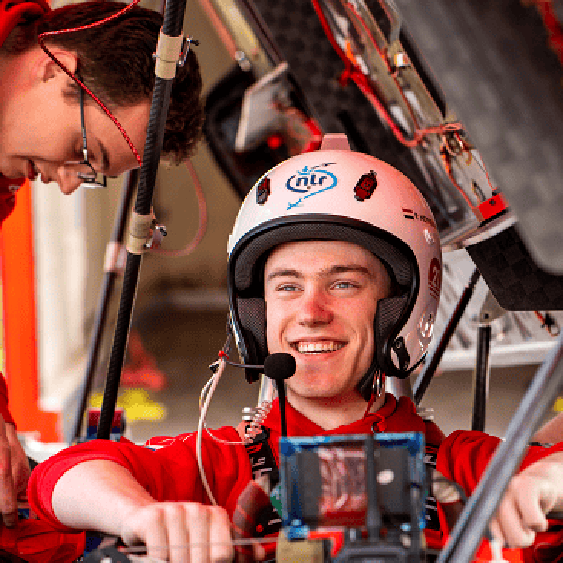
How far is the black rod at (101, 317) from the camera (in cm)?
369.2
